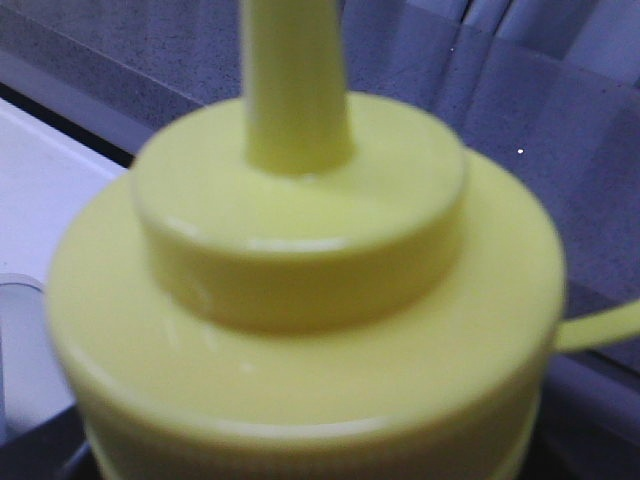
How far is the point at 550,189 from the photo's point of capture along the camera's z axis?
1.246 feet

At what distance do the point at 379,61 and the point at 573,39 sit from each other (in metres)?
0.47

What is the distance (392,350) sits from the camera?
2.18 inches

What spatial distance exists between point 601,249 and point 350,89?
24.8 cm

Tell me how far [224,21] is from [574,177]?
1.231 feet

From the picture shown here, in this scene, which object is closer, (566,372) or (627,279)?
(627,279)

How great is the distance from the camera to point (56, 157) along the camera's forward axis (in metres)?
0.43

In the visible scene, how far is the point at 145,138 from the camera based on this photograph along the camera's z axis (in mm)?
413

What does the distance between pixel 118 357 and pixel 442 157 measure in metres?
0.05

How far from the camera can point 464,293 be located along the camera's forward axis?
0.06m

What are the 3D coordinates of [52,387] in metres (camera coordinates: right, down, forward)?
(-0.121, 0.073, 0.228)

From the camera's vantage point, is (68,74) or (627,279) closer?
(627,279)

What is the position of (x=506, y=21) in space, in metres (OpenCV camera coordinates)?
(0.306, -0.334, 0.801)

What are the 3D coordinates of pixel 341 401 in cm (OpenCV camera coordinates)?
(0.3, 1.8, 5.1)

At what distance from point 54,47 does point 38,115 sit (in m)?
0.09

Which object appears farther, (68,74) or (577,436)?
(68,74)

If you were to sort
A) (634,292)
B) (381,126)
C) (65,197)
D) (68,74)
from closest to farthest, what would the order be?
(381,126)
(634,292)
(65,197)
(68,74)

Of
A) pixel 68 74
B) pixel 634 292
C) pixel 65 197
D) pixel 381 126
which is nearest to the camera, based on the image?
pixel 381 126

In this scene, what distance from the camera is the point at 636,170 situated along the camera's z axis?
0.46 meters

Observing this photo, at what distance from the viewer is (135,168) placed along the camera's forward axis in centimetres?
6.7

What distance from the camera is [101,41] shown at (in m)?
0.41

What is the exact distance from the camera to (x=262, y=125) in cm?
6.0

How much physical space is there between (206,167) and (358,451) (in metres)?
0.04
